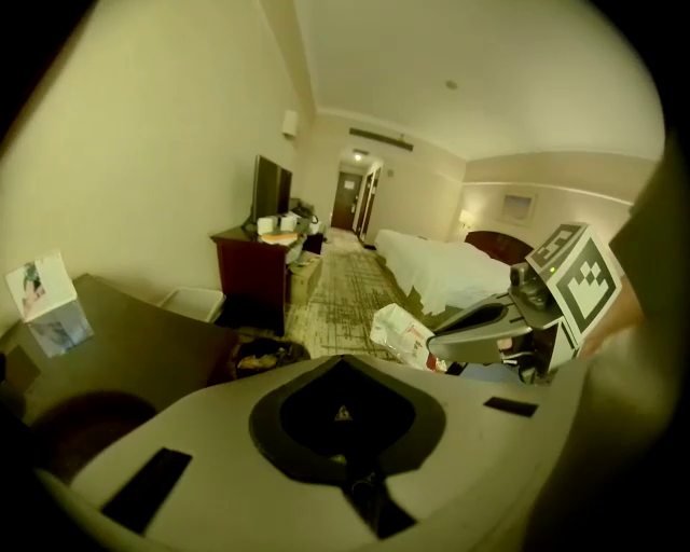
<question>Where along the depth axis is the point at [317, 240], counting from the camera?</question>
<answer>2.366 meters</answer>
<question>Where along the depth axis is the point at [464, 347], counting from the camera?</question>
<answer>0.127 meters</answer>
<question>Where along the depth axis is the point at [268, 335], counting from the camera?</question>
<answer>1.057 meters</answer>
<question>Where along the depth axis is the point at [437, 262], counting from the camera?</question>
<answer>1.506 meters</answer>
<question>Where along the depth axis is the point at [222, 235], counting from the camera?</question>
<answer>0.797 meters</answer>
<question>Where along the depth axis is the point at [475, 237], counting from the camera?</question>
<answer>2.862 meters</answer>
